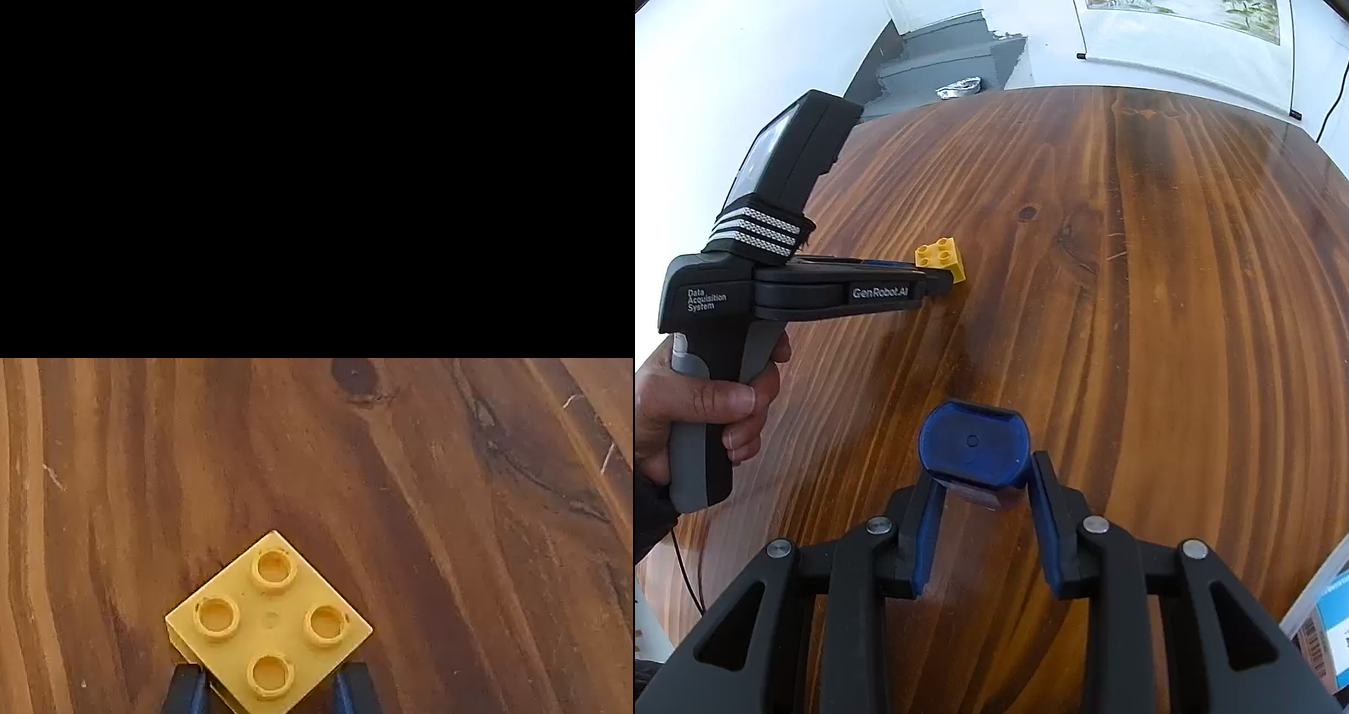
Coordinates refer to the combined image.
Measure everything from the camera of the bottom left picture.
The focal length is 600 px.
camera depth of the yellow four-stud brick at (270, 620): 11.9 centimetres
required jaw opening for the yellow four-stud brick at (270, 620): 3.0 centimetres
